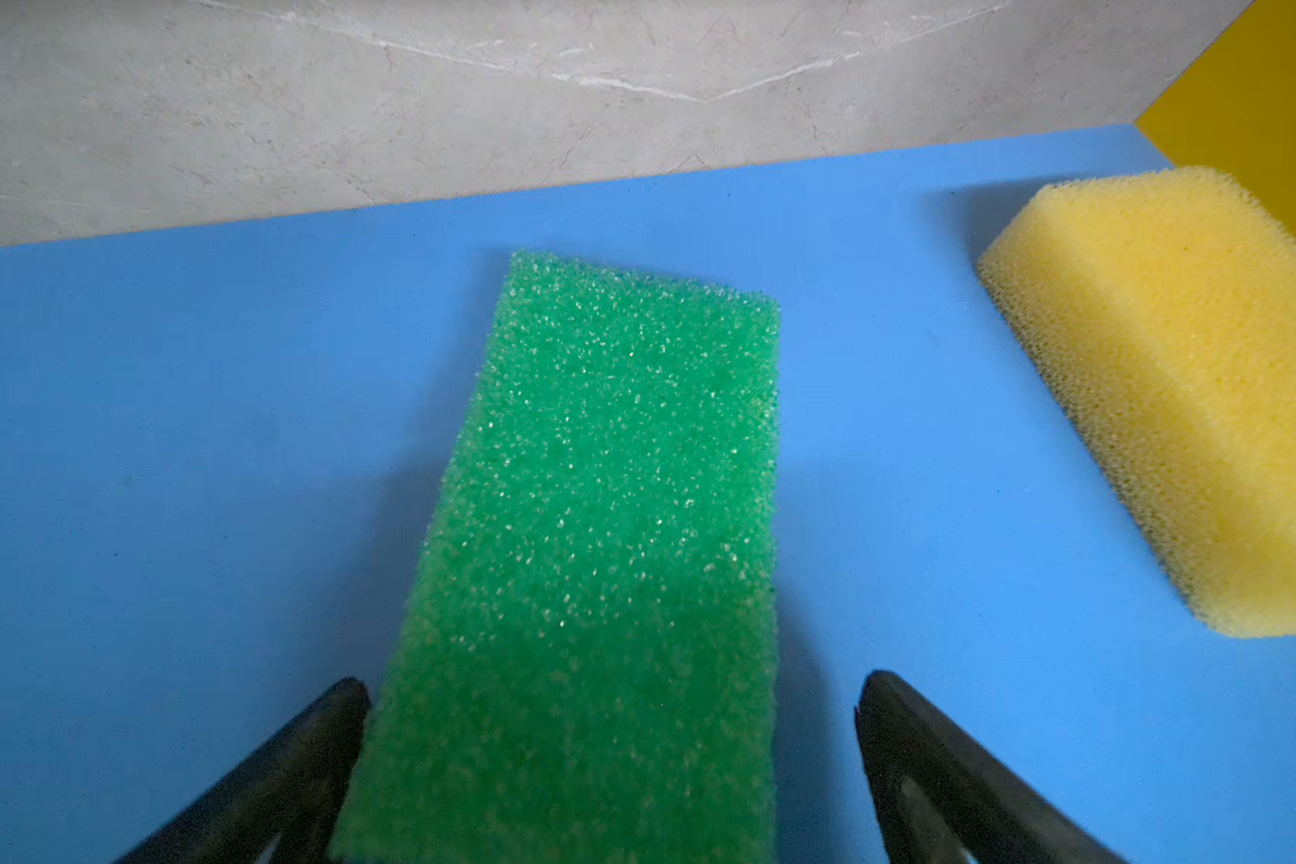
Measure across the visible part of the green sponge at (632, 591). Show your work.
Physical size ≈ 6.6 cm
Edge pixels: (422, 553), (774, 617)
Size in the image = sqrt((774 - 422)^2 + (617 - 553)^2) = 358 px
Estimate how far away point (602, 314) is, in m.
0.118
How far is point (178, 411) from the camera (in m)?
0.118
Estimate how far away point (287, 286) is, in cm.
13.5
